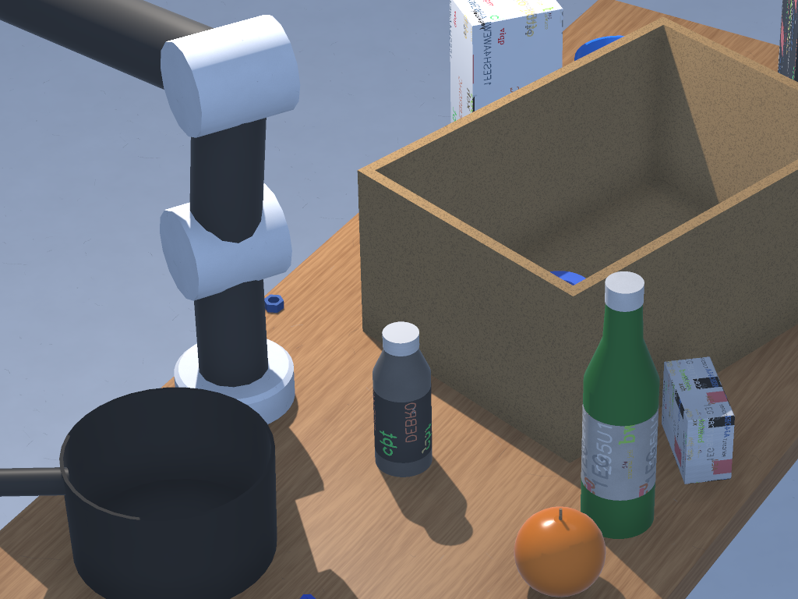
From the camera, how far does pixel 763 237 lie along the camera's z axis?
7.960ft

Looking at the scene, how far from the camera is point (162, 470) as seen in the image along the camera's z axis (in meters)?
2.349

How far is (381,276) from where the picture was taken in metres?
2.469

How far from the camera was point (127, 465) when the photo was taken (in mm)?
2333

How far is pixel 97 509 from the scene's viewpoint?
2.183 meters

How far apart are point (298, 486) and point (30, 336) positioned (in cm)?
141.2

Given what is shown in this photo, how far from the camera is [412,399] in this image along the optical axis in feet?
7.591

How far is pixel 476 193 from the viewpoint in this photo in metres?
2.539

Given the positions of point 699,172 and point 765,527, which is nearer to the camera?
point 699,172

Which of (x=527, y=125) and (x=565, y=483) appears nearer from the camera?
(x=565, y=483)

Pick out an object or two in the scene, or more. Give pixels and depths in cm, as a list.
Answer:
- box (697, 420): 230.6 cm
- bottle (620, 417): 221.7 cm

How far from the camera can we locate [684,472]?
2338mm

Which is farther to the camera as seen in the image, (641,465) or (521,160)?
(521,160)

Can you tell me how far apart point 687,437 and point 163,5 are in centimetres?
225.6

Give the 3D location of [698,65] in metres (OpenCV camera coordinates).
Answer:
(0.276, -0.215, 2.610)

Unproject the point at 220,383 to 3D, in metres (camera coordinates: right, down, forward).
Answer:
(-0.151, 0.071, 2.406)

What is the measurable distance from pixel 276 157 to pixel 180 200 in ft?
0.558

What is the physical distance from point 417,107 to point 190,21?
1.900 meters
